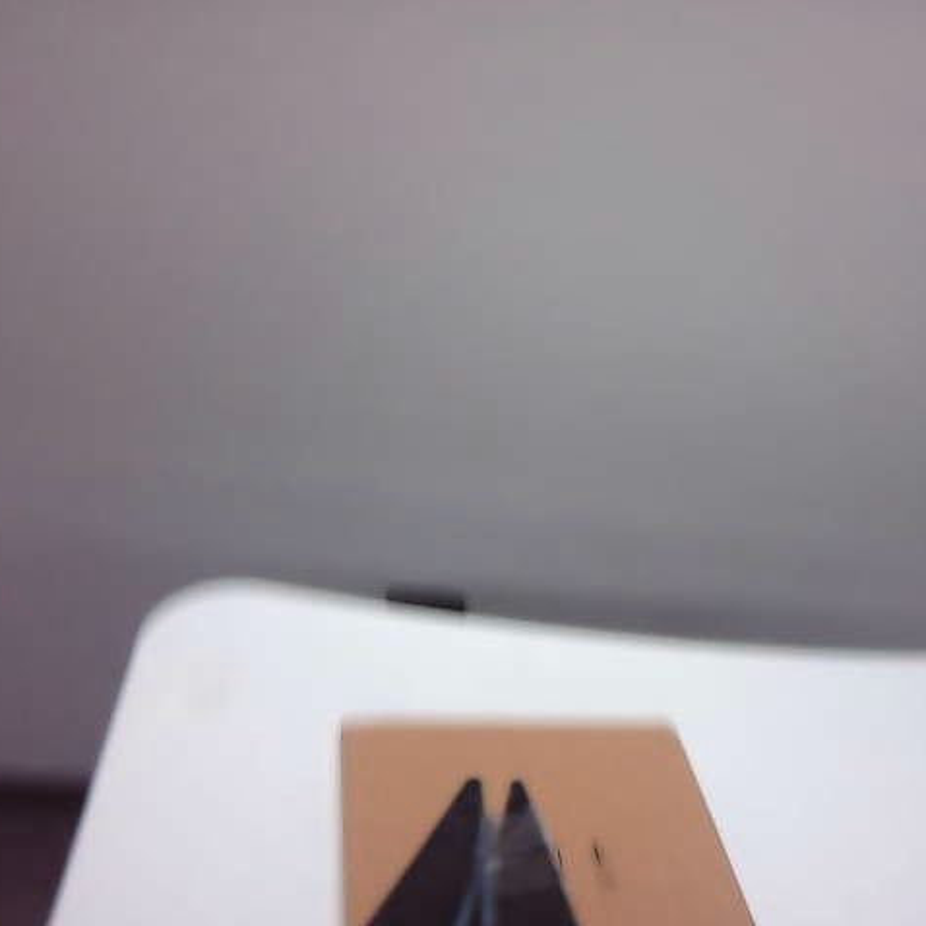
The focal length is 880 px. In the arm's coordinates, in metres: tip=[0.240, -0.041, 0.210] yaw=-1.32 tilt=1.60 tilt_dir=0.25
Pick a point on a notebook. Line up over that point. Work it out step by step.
Notebook: pixel (599, 791)
Spot straight below the gripper: below the image
Offset right in the image: about 0.079 m
Offset up in the image: about 0.248 m
Image right, in the arm's axes = (cos(yaw), sin(yaw)) = (cos(-1.32), sin(-1.32)) = (0.248, -0.969)
Image up, in the arm's axes = (-sin(yaw), cos(yaw)) = (0.969, 0.248)
Move = offset right * image right + offset up * image up = 0.079 * (0.248, -0.969) + 0.248 * (0.969, 0.248) = (0.260, -0.015) m
Goal = tip + move = (0.240, -0.041) + (0.260, -0.015) = (0.500, -0.056) m
Length of the move = sqrt(0.260^2 + (-0.015)^2) = 0.260 m
Lined up to begin with (within 0.02 m)? 0.260 >= 0.02, so no
